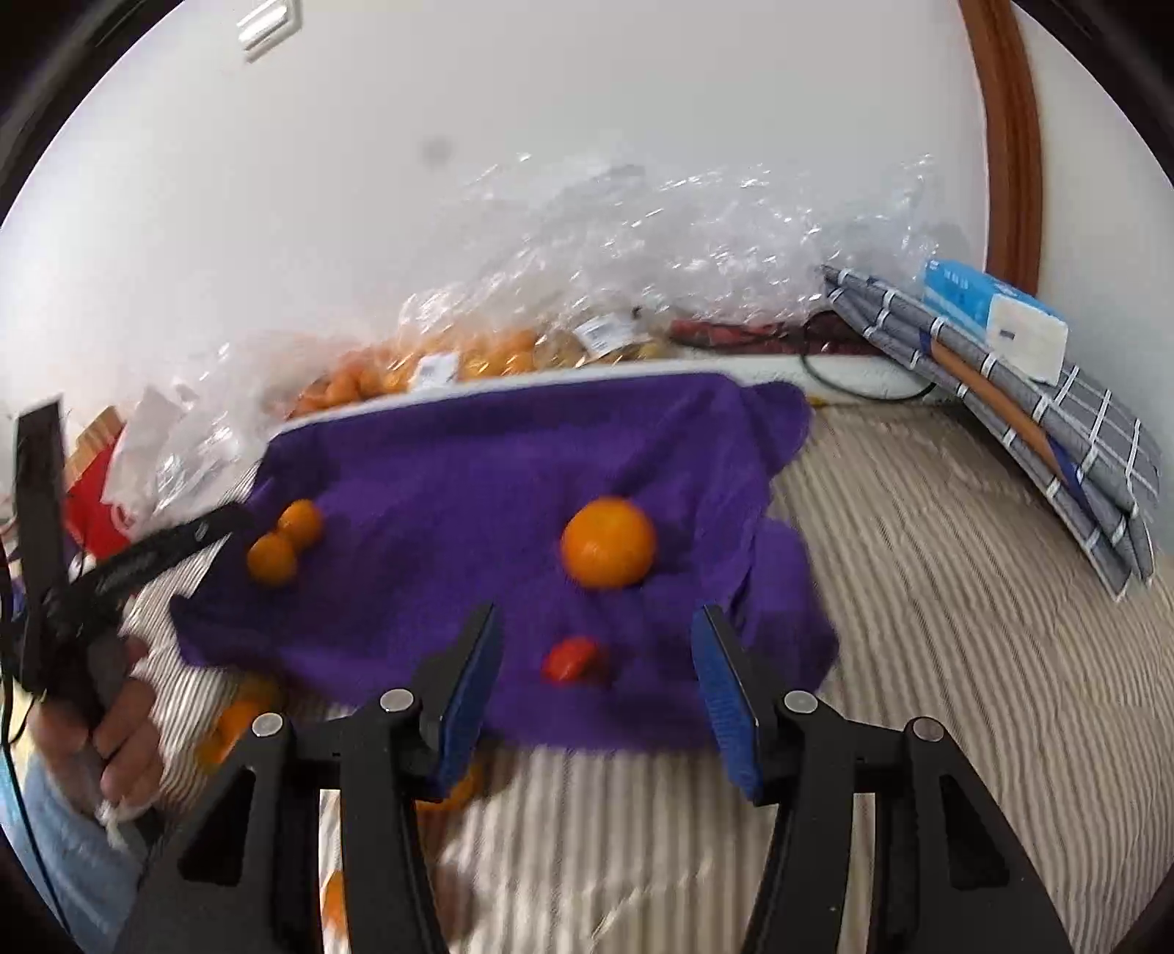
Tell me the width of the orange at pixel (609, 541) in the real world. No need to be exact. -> 0.04 meters, roughly.
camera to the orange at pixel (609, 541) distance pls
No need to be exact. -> About 0.19 meters.
